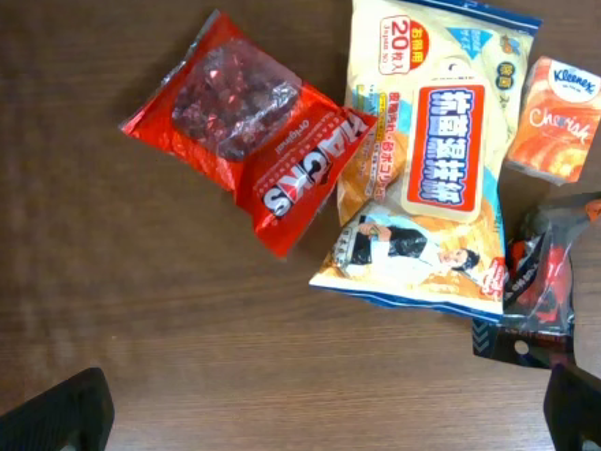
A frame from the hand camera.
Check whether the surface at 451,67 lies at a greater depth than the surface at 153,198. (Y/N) N
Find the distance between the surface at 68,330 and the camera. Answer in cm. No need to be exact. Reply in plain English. 35 centimeters, roughly.
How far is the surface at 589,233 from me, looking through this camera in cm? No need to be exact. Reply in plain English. It's about 31 centimeters away.
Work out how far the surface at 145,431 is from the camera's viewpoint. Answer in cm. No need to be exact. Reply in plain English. I'd estimate 34 centimeters.
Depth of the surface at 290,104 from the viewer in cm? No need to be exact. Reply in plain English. 30 centimeters or so.
